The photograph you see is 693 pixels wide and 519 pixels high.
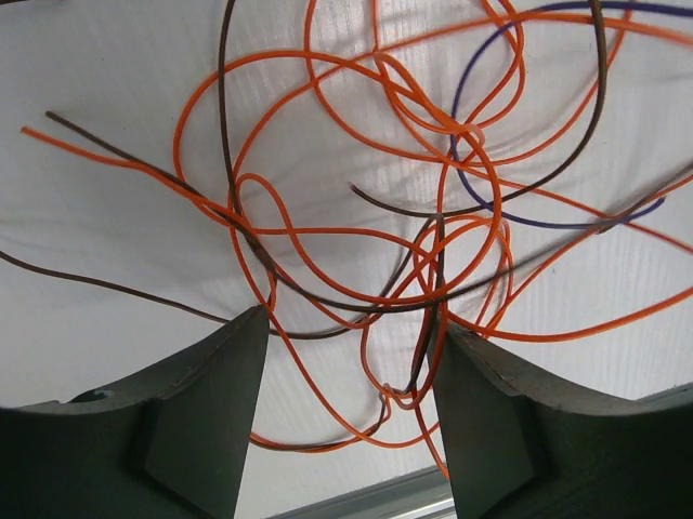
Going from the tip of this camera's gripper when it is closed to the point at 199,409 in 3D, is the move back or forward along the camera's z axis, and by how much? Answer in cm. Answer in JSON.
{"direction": "back", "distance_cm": 6.5}

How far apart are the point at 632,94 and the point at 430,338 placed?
0.399ft

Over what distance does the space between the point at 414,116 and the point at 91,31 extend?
0.101 m

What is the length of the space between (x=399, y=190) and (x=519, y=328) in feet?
0.331

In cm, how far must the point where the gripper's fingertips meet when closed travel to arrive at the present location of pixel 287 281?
3.0

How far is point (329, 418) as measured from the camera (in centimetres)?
21.6

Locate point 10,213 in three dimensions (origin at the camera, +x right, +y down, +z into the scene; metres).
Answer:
(-0.113, -0.018, 0.140)

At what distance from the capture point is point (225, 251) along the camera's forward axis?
160 mm

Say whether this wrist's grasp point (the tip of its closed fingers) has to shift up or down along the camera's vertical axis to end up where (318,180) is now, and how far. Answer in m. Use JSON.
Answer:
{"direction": "up", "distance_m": 0.048}

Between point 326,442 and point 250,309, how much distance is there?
11.9 centimetres

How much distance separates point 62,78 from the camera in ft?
0.406

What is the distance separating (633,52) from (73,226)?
20.8cm

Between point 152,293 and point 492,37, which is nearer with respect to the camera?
point 492,37

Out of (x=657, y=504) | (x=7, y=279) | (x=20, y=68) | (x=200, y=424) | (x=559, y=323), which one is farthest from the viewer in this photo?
(x=559, y=323)

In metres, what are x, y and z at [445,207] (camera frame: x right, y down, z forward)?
(0.038, -0.023, 0.167)

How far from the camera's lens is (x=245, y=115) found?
13.8 centimetres

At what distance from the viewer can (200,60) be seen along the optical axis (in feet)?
0.419

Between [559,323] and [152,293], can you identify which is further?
[559,323]

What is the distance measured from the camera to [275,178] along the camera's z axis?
15.0 cm

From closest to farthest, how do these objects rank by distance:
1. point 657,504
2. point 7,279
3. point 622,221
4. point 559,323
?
point 657,504 < point 7,279 < point 622,221 < point 559,323

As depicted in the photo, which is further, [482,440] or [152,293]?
[152,293]

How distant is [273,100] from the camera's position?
137mm

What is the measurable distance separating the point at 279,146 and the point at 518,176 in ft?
0.306

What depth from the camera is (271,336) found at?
0.183m

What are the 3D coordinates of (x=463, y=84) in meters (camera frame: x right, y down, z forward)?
(0.040, -0.063, 0.145)

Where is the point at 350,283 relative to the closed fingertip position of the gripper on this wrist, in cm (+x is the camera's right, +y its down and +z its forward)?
(0.2, -1.0, 2.8)

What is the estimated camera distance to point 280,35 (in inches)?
5.06
